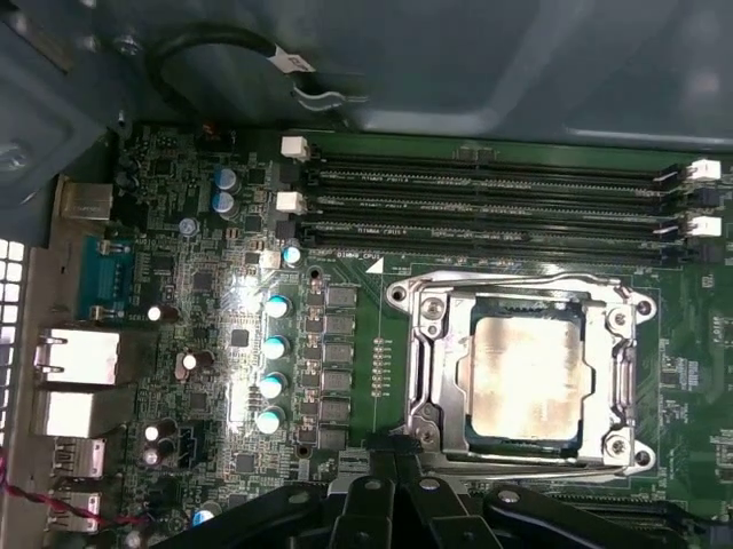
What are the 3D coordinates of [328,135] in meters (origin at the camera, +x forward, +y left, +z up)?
(0.180, 0.015, 0.057)

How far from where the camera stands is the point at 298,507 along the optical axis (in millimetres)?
104

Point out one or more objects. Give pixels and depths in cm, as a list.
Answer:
- small square silvery-white cpu [528,378]: 16.5 cm

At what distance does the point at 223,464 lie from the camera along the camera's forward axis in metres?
0.170

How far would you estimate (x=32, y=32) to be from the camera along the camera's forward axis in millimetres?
100

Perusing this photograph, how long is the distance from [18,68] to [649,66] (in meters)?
0.162

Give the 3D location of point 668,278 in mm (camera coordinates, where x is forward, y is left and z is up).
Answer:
(176, -118, 1)

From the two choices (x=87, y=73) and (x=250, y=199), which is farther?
(x=250, y=199)

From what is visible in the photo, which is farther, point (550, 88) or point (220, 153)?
point (220, 153)

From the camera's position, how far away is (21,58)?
0.326 ft

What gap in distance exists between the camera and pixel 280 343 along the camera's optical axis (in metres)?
0.165

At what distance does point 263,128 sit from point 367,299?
3.16 inches

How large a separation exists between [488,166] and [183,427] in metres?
0.150

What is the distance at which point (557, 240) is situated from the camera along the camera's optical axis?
17.5cm

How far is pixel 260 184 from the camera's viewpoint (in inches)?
7.04

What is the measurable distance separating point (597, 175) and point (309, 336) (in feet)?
0.423

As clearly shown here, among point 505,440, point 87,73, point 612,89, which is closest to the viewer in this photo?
point 87,73

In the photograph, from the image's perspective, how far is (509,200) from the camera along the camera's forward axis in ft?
0.578
